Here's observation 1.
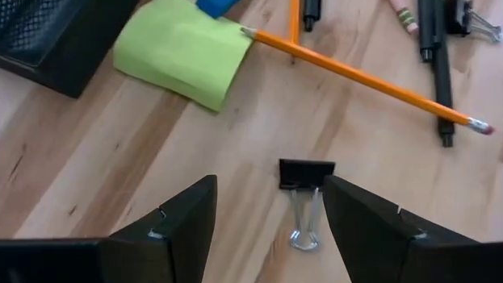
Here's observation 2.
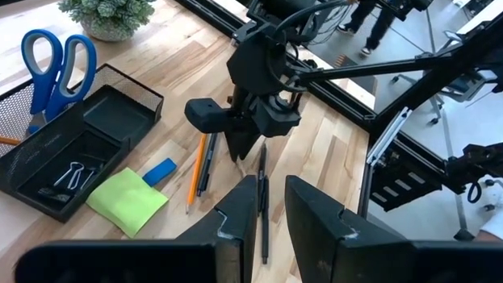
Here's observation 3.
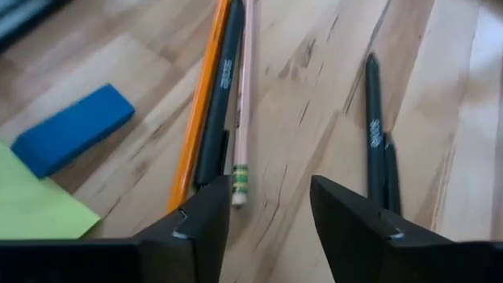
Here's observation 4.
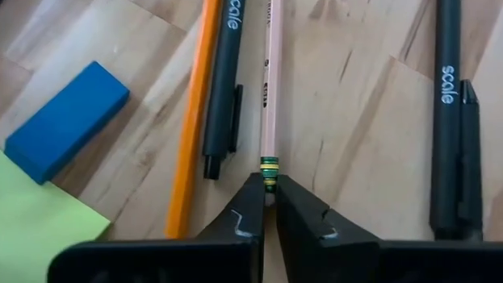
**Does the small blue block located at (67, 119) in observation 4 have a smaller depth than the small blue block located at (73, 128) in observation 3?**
yes

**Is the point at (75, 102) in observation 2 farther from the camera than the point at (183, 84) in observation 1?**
yes

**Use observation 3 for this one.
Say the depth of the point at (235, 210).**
0.129 m

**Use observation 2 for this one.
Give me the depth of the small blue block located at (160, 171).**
0.383 m

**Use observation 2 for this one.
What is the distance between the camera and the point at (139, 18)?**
0.443 m

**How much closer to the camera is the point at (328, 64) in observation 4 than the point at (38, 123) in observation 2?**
0.190 m

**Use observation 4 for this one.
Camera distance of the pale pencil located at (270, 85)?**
0.095 m

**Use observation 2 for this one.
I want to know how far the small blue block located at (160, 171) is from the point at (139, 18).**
0.266 m

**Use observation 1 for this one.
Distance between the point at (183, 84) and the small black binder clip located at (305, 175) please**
0.096 m

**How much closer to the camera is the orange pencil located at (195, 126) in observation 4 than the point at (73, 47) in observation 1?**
0.065 m

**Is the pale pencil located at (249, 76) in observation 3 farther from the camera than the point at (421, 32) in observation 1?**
no

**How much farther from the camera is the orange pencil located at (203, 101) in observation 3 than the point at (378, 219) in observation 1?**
0.076 m

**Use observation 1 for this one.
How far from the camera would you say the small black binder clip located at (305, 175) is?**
0.167 m

